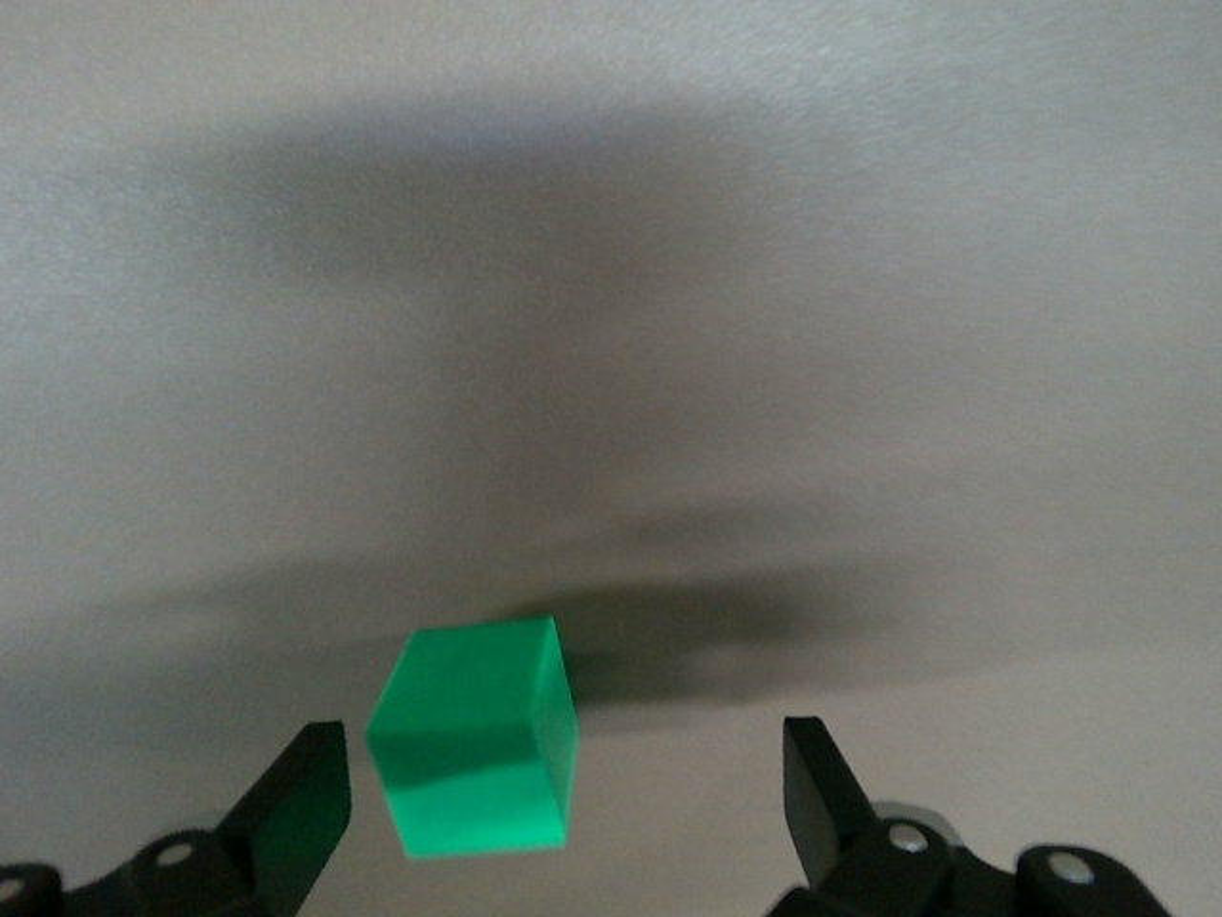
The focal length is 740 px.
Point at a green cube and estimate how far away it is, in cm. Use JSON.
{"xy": [472, 726], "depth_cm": 15.0}
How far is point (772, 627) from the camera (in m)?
0.182
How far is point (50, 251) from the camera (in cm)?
15.2
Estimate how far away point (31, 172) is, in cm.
14.6
